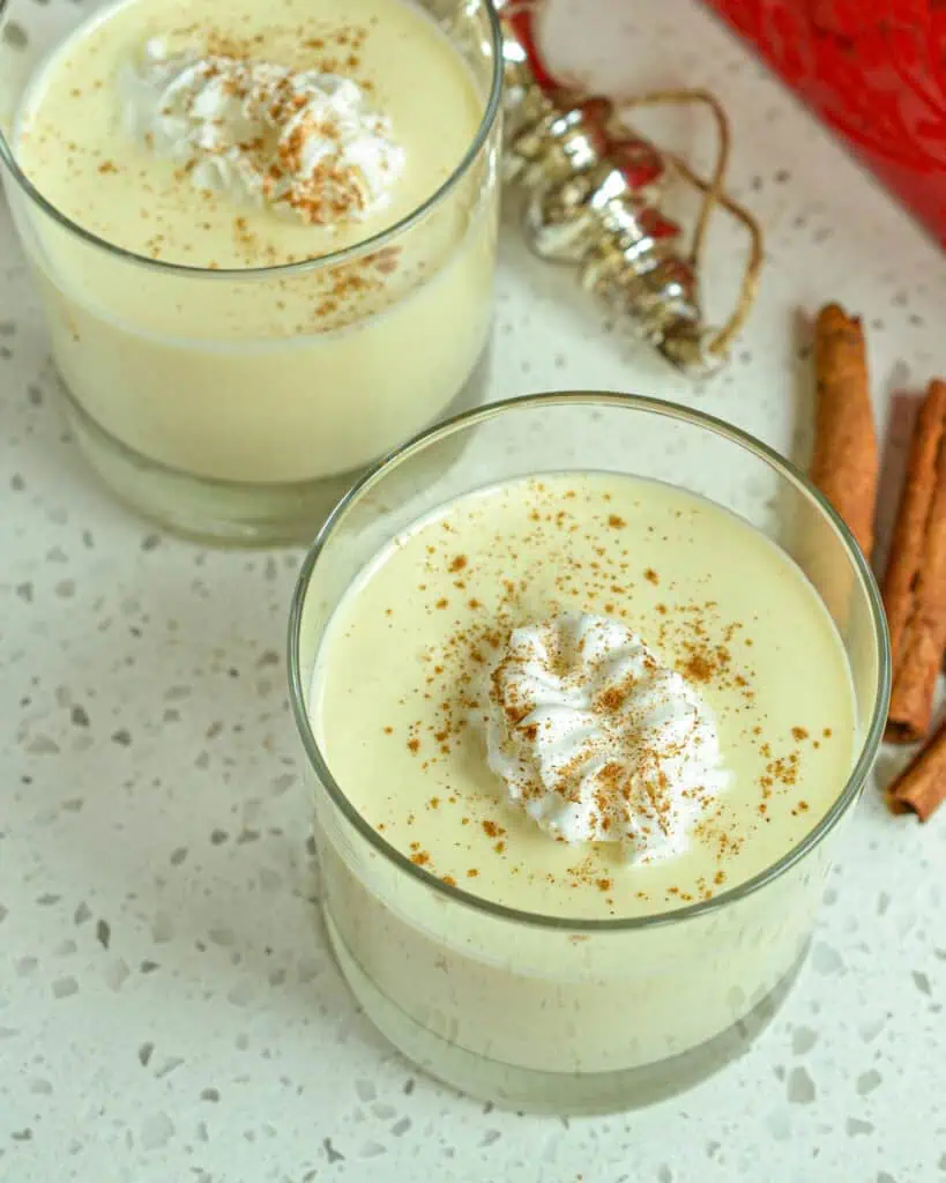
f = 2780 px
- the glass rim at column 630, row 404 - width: 8 centimeters
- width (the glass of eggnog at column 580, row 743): 8 centimeters
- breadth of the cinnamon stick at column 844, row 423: 1 centimeter
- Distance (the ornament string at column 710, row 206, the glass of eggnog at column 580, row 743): 15 centimeters
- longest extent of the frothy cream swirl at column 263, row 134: 5 centimeters
